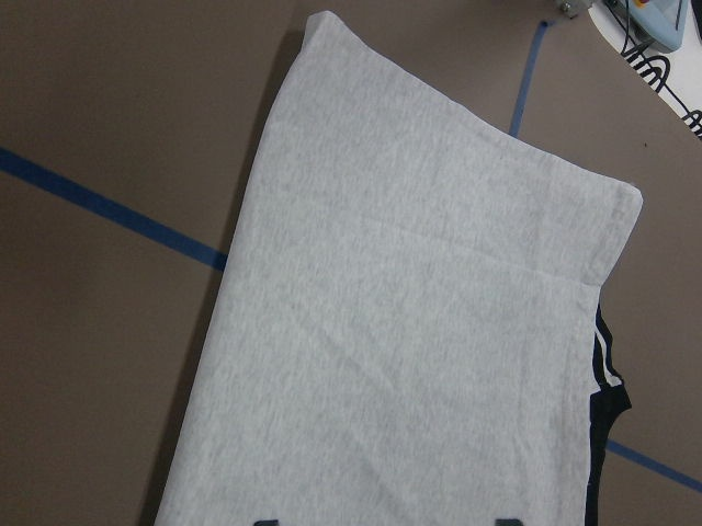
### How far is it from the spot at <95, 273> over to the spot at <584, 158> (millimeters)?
approximately 438 millimeters

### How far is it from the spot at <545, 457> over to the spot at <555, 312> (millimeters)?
approximately 119 millimeters

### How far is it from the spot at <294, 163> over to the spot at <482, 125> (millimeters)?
approximately 176 millimeters

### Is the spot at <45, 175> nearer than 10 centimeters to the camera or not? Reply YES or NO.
NO

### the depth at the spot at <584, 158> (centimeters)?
approximately 49.2 centimeters

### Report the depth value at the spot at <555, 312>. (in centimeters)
approximately 44.0 centimeters

